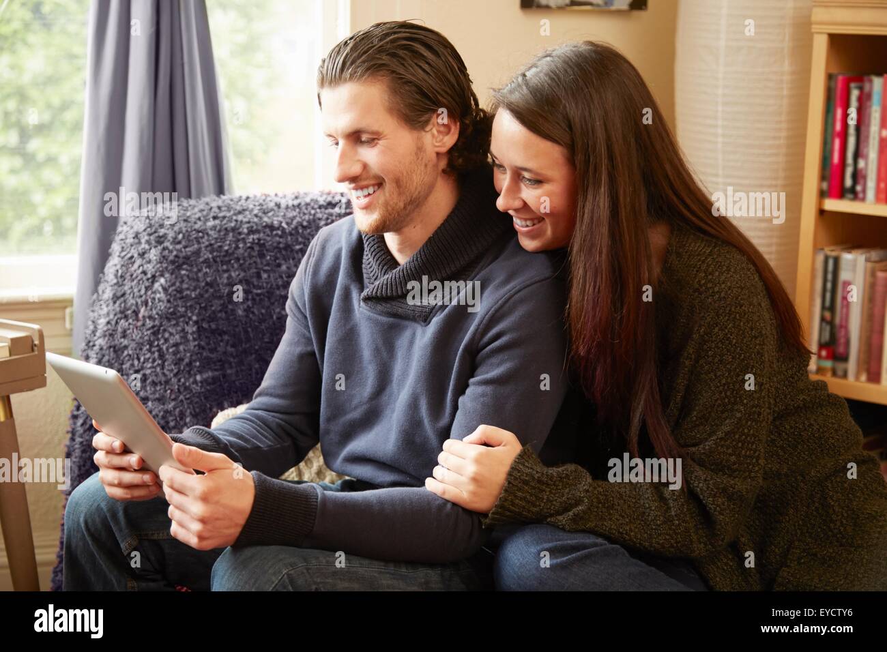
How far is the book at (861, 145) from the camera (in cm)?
221.7
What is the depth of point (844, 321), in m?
2.287
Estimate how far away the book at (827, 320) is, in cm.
231.2
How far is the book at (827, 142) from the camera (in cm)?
225.4
